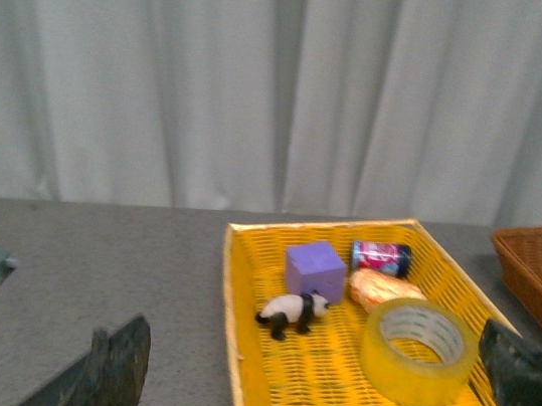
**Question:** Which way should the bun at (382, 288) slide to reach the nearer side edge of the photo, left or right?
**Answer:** right

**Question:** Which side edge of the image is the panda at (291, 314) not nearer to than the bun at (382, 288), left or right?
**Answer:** right

